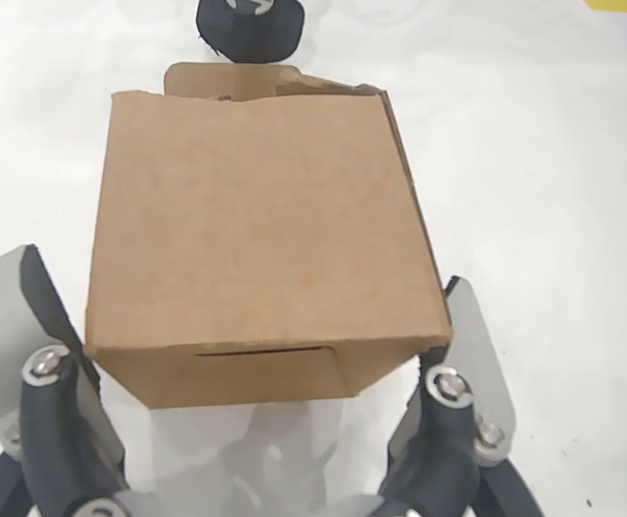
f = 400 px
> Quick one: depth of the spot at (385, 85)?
~256mm
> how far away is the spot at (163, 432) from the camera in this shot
~138mm
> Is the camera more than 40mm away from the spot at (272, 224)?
yes
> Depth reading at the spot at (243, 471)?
~138mm
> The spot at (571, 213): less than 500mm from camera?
yes
